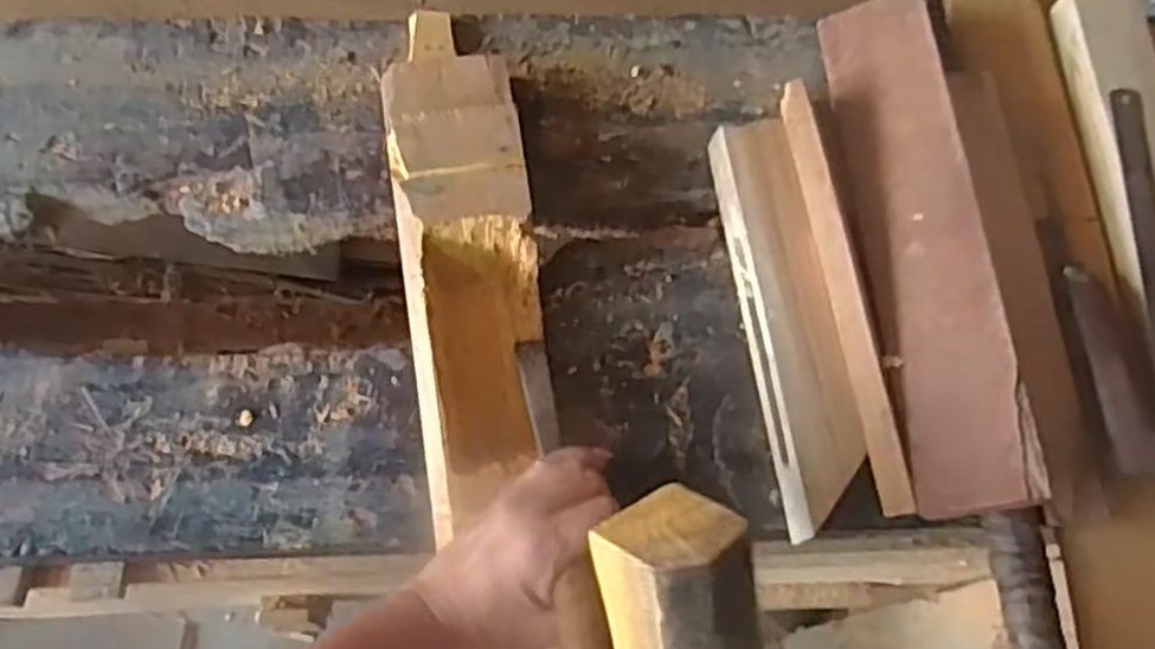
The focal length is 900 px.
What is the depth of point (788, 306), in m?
0.574
